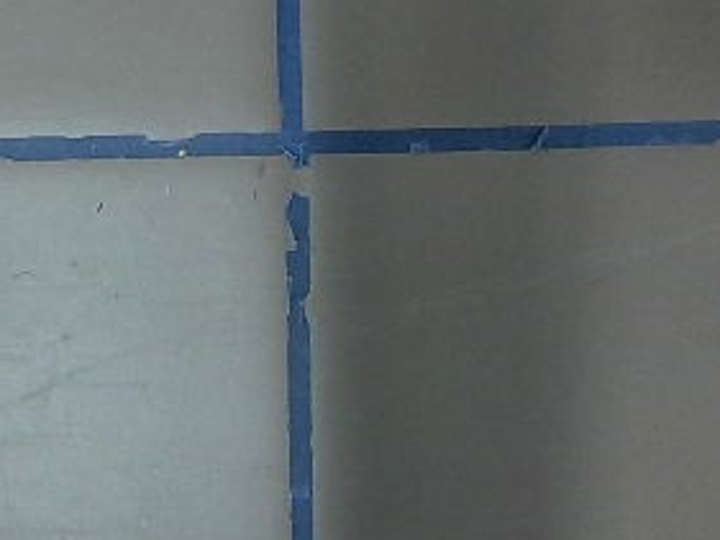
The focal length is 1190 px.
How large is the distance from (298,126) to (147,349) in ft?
0.385

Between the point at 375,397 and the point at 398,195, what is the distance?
0.295ft

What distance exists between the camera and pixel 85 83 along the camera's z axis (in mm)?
487

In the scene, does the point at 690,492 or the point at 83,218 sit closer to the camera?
the point at 83,218

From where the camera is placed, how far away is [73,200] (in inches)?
19.57

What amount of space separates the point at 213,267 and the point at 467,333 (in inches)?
4.46

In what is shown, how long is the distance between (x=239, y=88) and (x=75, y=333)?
129mm

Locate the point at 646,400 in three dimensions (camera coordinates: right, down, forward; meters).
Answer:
(0.123, 0.056, 0.539)

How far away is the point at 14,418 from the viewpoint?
0.516 meters

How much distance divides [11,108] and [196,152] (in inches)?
3.16

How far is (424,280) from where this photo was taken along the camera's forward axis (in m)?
0.518

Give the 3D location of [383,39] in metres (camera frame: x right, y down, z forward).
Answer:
(0.010, -0.096, 0.495)

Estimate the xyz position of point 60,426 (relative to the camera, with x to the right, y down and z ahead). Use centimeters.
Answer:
(-13.2, 6.9, 51.8)

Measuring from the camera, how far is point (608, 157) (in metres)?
0.514

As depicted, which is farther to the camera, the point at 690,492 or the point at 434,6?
the point at 690,492

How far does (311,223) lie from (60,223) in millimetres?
108

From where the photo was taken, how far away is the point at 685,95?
51.1cm

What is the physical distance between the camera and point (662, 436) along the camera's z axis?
1.782ft

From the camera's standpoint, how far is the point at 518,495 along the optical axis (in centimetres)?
54.3

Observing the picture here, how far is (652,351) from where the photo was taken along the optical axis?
53.4 cm

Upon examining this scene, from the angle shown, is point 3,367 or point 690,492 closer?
point 3,367
